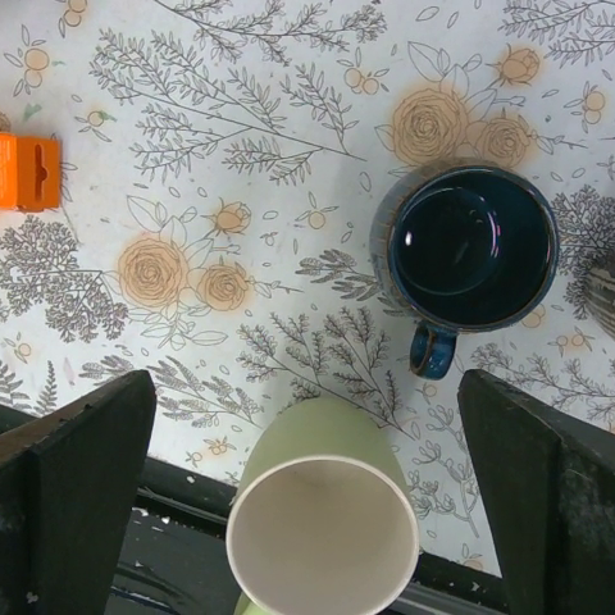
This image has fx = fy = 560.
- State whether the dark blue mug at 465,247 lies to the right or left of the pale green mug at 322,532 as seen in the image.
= right
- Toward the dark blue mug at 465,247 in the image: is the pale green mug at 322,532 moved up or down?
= up
